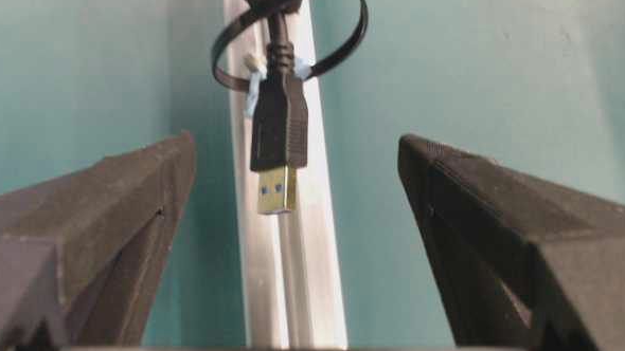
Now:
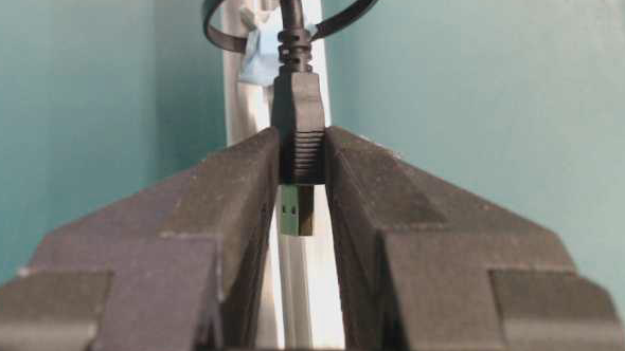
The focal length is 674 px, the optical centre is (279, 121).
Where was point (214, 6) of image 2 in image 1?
[221, 49]
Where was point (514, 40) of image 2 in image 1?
[490, 78]
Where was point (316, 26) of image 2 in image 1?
[311, 67]
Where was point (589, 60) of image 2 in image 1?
[559, 94]
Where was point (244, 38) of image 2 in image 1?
[248, 80]
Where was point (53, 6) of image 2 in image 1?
[79, 58]
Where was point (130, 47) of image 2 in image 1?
[148, 92]
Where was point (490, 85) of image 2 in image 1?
[470, 118]
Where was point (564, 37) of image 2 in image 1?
[535, 74]
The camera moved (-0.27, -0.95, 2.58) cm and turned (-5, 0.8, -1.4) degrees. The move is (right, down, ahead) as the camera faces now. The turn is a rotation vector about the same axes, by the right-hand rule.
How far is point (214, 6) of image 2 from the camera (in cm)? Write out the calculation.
Match in image 1: (221, 49)
Lens distortion: small
With the camera's turn undone = (221, 49) rotated by (5, -0.8, 1.4) degrees = (213, -13)
Disparity in y = -13 - 6 = -19 px
Pixels from centre = -13 - 121 = -134 px
Depth = (focal length * move down - pixels from centre * move ahead) / disparity = (674 * (-0.95) - (-134) * 2.58) / (-19) = (-640.3 - (-345.72)) / (-19) = -294.58 / (-19) = 15.5 cm
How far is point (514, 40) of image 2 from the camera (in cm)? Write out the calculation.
Match in image 1: (490, 78)
Lens distortion: small
With the camera's turn undone = (490, 78) rotated by (5, -0.8, 1.4) degrees = (483, 24)
Disparity in x = 483 - 514 = -31 px
Pixels from centre = 483 - 279 = 204 px
Depth = (focal length * move right - pixels from centre * move ahead) / disparity = (674 * (-0.27) - 204 * 2.58) / (-31) = (-181.98 - 526.32) / (-31) = -708.3 / (-31) = 22.8 cm
